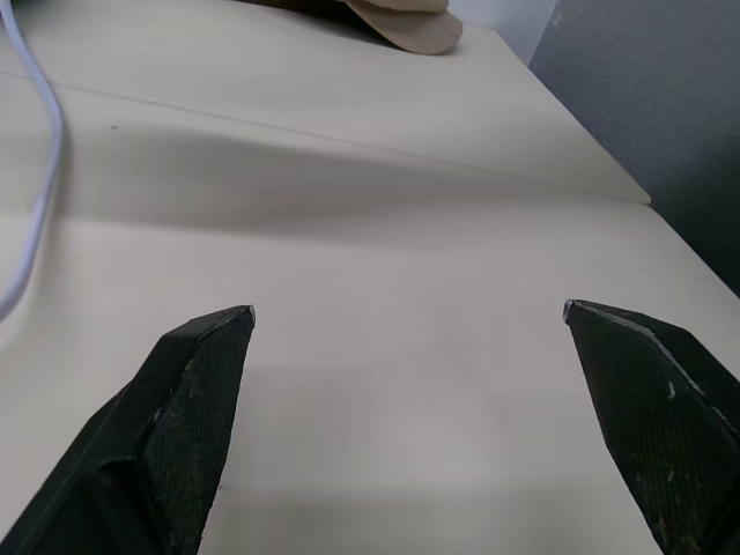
Calculate the distance from the point at <201, 464> to the point at <248, 132>. [cm] No need to be exact. Just the number.
22

How far back from the lens is the point at <443, 145> in cm? No need to be exact. Just the number.
32

Which is closer: the point at <248, 132>, the point at <201, 464>?
point at <201, 464>

Given 5.7 centimetres, is the point at <219, 322> nearer the camera than that? Yes or no?
no

